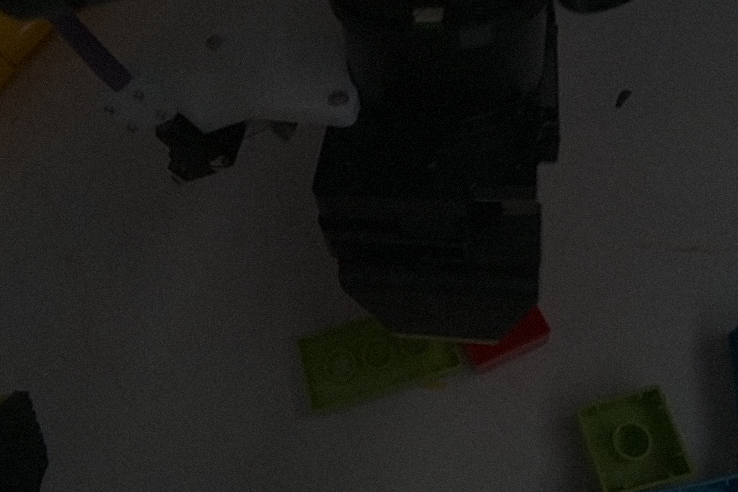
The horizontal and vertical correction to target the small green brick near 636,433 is 92 mm right and 125 mm down.
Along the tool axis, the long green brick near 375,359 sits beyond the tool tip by 159 mm.
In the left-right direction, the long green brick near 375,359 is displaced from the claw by 2 mm left.
